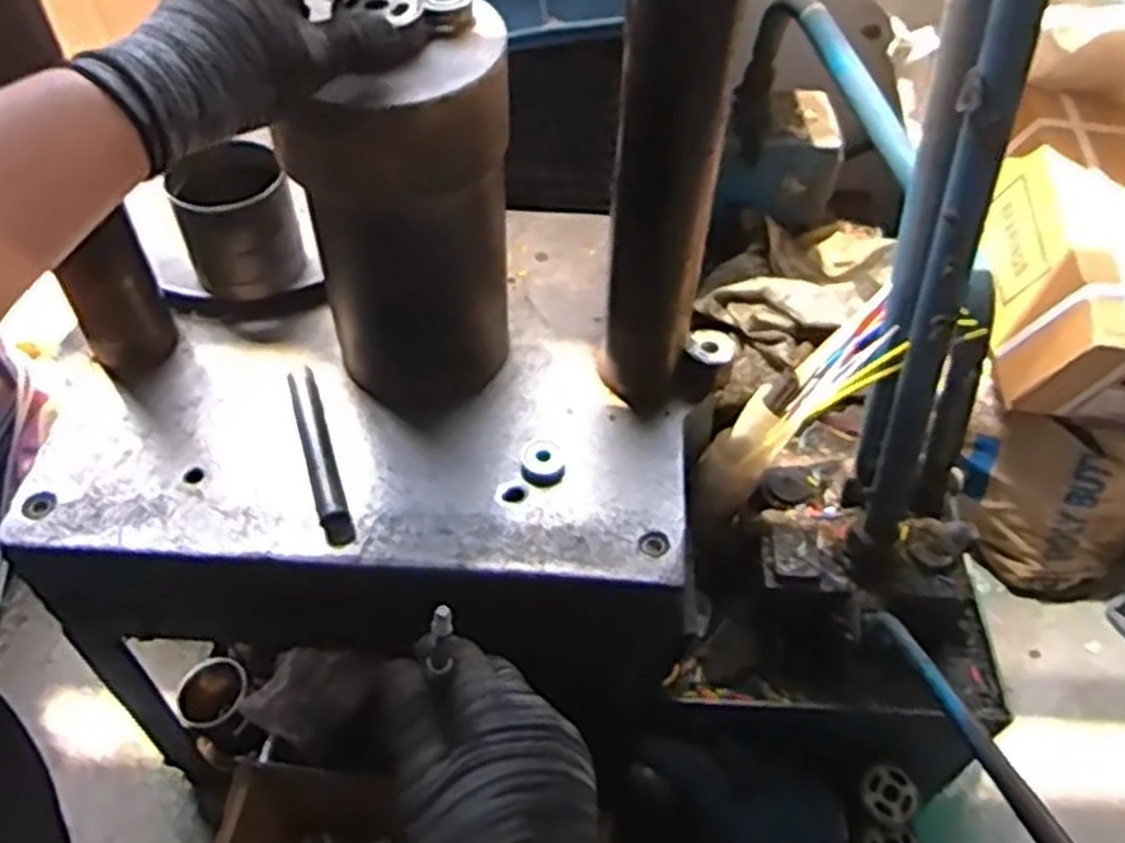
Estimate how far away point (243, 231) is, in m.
0.688
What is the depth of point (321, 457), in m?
0.639
